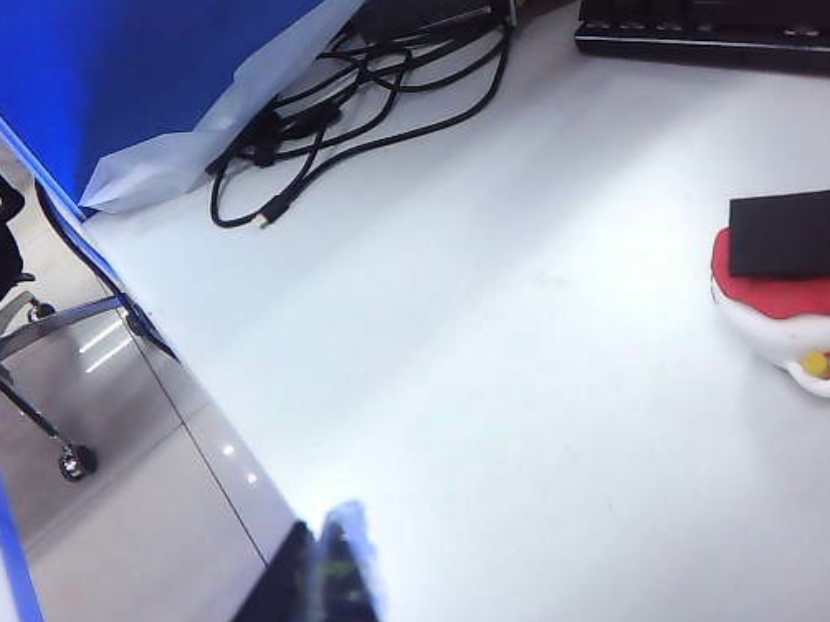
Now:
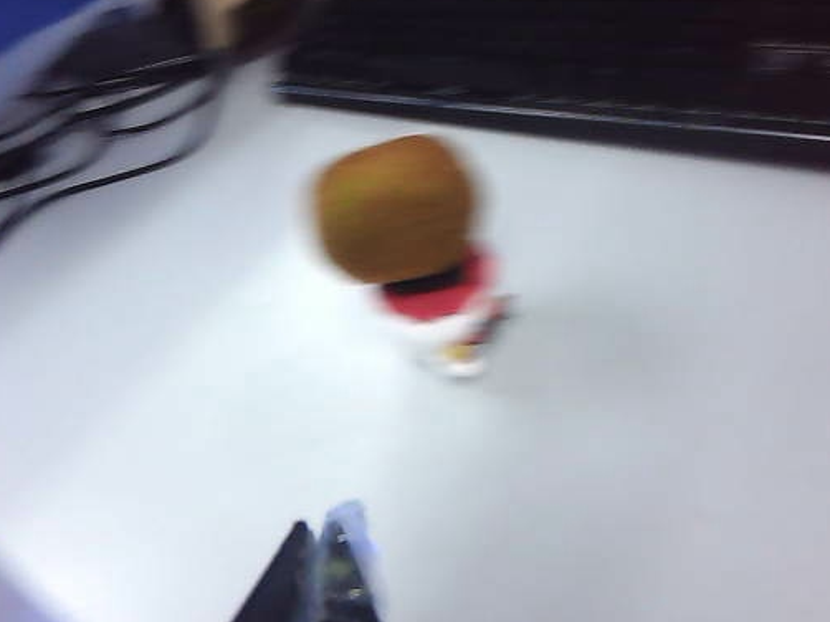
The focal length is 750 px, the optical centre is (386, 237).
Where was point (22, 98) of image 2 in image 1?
[321, 57]
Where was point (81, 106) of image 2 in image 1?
[376, 64]
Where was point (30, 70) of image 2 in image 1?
[330, 29]
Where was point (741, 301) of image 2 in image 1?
out of view
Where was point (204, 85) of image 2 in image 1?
[496, 38]
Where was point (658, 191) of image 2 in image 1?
out of view
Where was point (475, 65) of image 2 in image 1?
out of view
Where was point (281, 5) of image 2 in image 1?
out of view
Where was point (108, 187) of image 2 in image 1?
[399, 145]
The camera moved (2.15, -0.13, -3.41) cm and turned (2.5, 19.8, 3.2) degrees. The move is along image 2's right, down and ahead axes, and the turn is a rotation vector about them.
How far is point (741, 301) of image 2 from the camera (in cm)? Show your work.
Same point in image 1: out of view, so can't triangulate
Depth by eye: about 32.5 cm
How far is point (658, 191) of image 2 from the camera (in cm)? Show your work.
Same point in image 1: out of view, so can't triangulate
Depth by eye: about 38.2 cm
